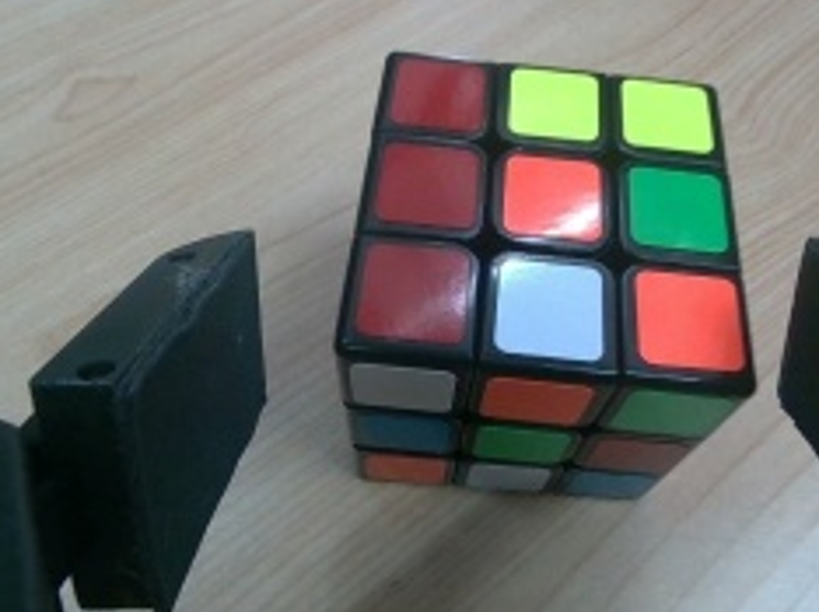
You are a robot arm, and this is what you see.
the colour cube, width
Use cm.
Answer: 5.4 cm
How far back from the lens is the colour cube (cm)?
Answer: 9.8 cm
